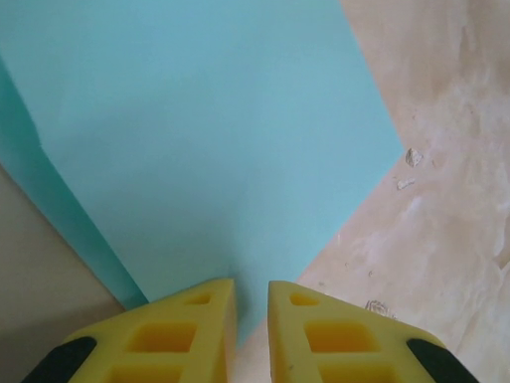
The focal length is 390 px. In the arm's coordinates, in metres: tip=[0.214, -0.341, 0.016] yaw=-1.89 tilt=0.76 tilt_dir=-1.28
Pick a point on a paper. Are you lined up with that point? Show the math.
Paper: at (181, 55)
Where the gripper would land if it went straight down: (238, 292)
Error right in the picture ≈ -0.015 m
Error up in the picture ≈ 0.057 m
Picture right, in the arm's axes = (cos(yaw), sin(yaw)) = (cos(-1.89), sin(-1.89)) = (-0.314, -0.949)
Picture up, in the arm's axes = (-sin(yaw), cos(yaw)) = (0.949, -0.314)
Move = error right × picture right + error up × picture up = -0.015 × (-0.314, -0.949) + 0.057 × (0.949, -0.314) = (0.059, -0.004) m
New position = tip + move = (0.214, -0.341) + (0.059, -0.004) = (0.273, -0.345) m
Distance to move = √(0.059² + (-0.004)²) = 0.059 m
Lined up (within 0.02 m)? 0.059 ≥ 0.02, so no
